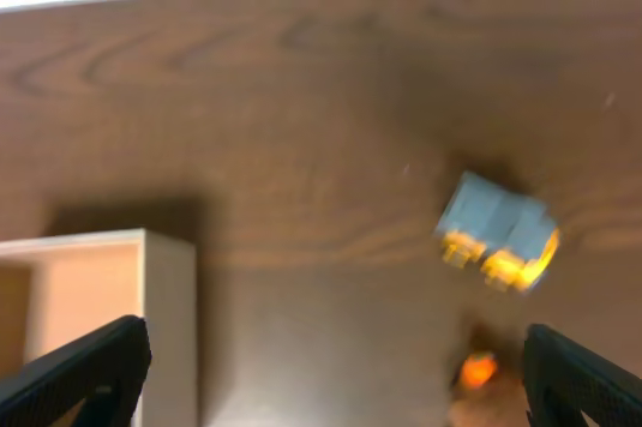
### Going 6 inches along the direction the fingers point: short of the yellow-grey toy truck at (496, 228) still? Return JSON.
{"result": true}

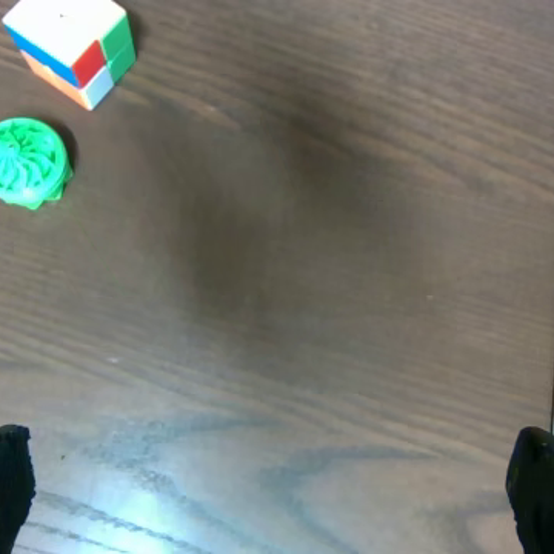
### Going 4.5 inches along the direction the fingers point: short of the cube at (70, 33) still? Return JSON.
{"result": true}

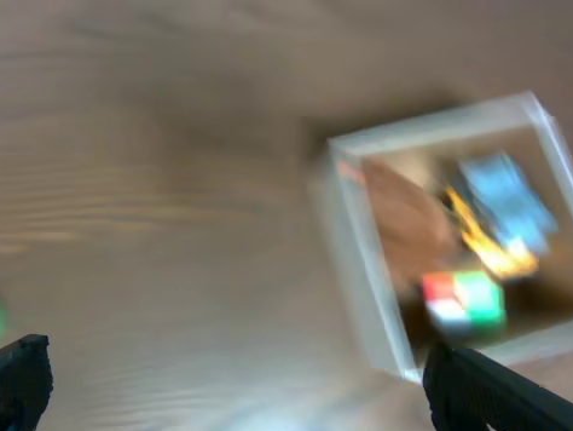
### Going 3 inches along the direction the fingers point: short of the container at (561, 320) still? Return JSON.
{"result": true}

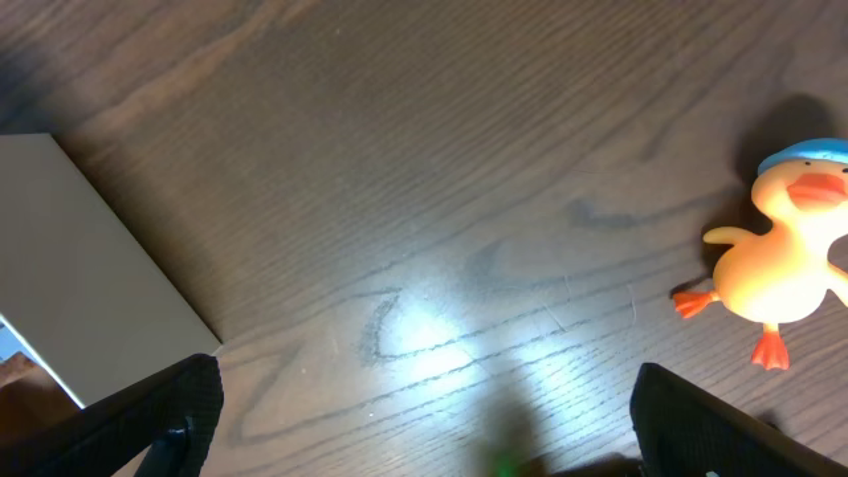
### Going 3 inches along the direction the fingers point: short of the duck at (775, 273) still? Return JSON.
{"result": true}

